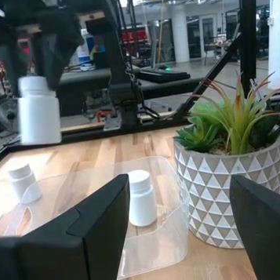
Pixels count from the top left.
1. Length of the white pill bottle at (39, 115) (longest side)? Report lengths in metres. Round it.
0.07
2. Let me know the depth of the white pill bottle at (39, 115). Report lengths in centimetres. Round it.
27
